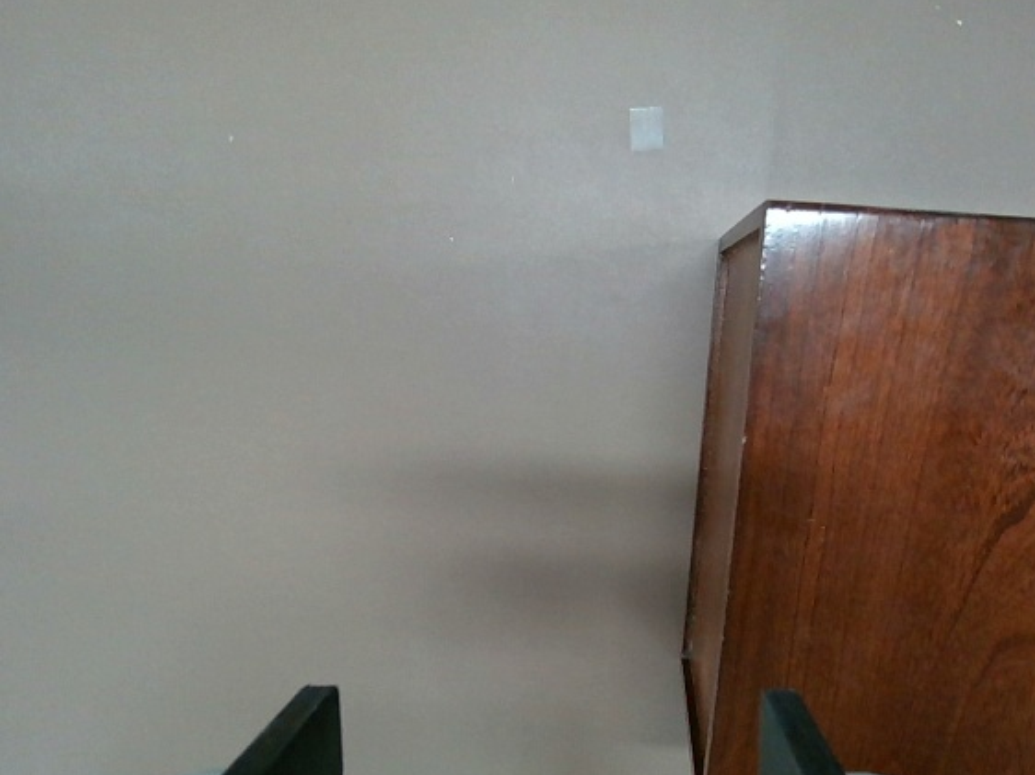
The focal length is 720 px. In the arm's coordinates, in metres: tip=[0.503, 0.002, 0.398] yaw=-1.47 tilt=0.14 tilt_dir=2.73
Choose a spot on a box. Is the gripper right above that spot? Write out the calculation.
Box: pixel (958, 521)
Spot straight below the gripper: (616, 410)
Error right in the image: about 0.176 m
Error up in the image: about -0.022 m
Image right, in the arm's axes = (cos(yaw), sin(yaw)) = (cos(-1.47), sin(-1.47)) = (0.101, -0.995)
Image up, in the arm's axes = (-sin(yaw), cos(yaw)) = (0.995, 0.101)
Move = error right * image right + error up * image up = 0.176 * (0.101, -0.995) + (-0.022) * (0.995, 0.101) = (-0.004, -0.177) m
New position = tip + move = (0.503, 0.002) + (-0.004, -0.177) = (0.499, -0.175) m
Distance to move = sqrt((-0.004)^2 + (-0.177)^2) = 0.177 m
Lined up (within 0.02 m)? 0.177 >= 0.02, so no
